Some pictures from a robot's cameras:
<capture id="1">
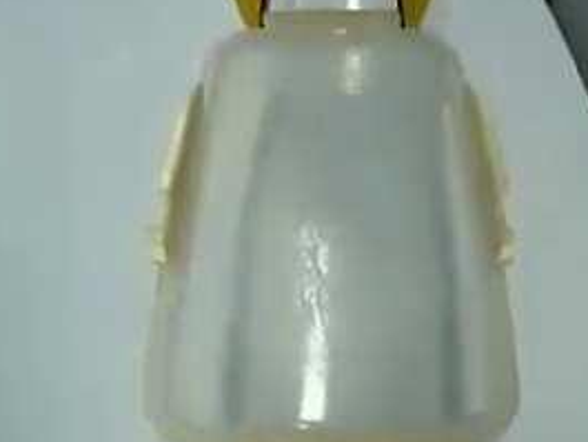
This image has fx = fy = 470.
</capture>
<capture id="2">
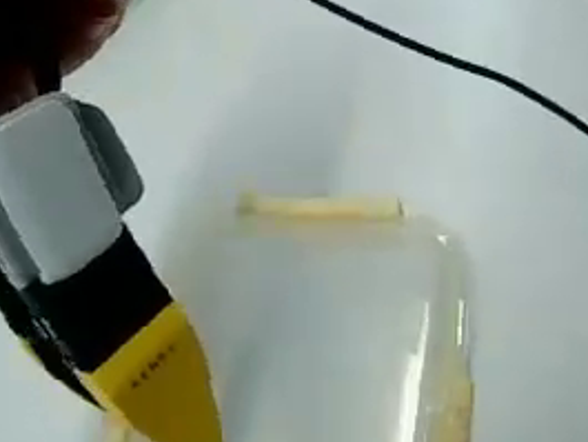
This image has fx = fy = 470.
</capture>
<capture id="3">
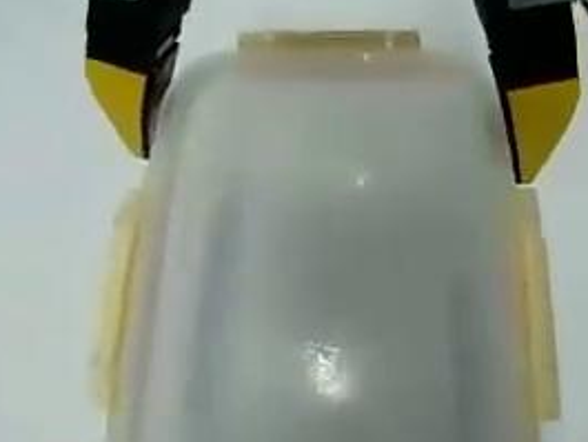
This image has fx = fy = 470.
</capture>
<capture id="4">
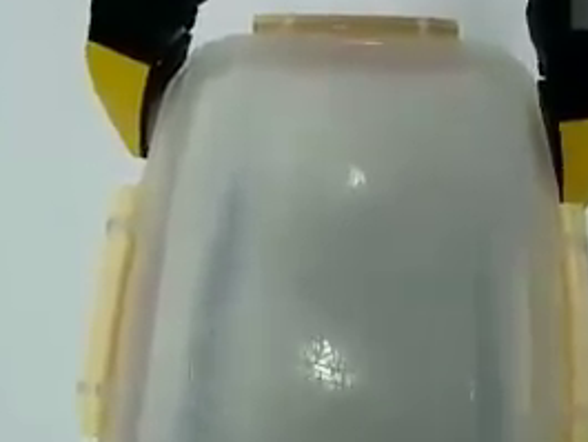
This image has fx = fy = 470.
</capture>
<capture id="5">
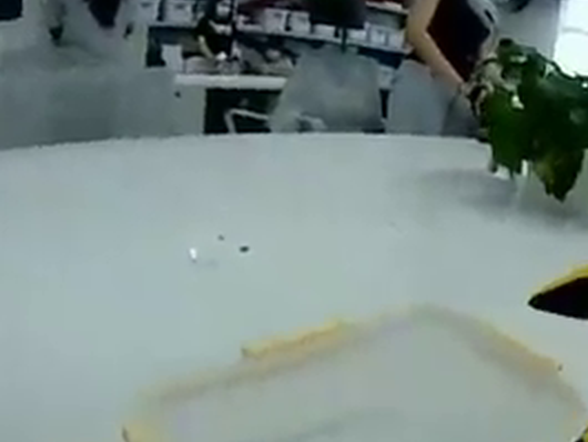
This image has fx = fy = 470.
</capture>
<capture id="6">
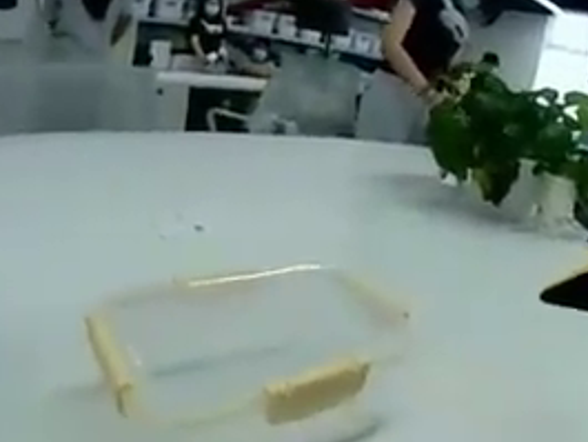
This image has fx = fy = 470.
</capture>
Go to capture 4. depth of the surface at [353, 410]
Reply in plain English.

About 13 cm.

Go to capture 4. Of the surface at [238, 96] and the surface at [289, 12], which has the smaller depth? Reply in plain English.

I'd say the surface at [238, 96].

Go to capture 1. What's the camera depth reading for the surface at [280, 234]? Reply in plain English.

That's 19 cm.

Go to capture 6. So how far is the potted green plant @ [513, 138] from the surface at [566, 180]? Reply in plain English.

roughly 14 cm

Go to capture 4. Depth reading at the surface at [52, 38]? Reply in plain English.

Approximately 26 cm.

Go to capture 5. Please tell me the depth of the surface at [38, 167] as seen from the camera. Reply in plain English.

Maybe 72 cm.

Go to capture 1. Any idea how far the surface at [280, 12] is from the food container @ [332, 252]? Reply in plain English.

That's roughly 11 cm.

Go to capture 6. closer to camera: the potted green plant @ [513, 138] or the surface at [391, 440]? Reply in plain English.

The surface at [391, 440], it seems.

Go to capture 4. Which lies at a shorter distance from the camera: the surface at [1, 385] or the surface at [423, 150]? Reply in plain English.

The surface at [423, 150] is closest.

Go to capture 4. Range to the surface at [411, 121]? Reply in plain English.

Approximately 15 cm.

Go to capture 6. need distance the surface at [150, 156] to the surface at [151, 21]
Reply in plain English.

Estimated: 494 cm.

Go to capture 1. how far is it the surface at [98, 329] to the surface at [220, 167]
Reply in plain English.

~12 cm

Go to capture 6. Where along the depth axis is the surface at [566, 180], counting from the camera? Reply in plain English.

That's 74 cm.

